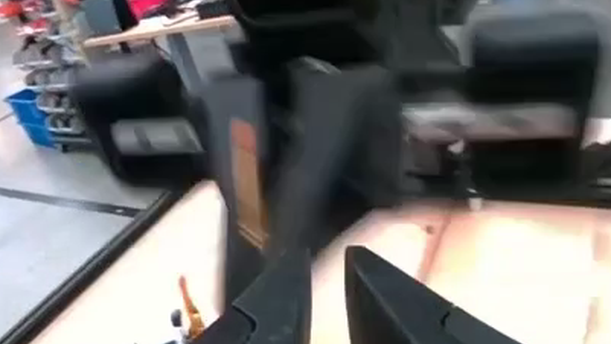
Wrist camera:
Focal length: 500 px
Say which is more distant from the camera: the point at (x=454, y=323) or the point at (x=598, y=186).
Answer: the point at (x=598, y=186)
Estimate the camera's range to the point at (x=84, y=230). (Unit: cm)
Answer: 261.5 cm
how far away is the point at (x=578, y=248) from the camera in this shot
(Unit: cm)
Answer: 47.7 cm
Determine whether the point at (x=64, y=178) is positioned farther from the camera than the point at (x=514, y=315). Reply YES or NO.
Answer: YES
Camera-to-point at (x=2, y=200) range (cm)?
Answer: 321.2 cm
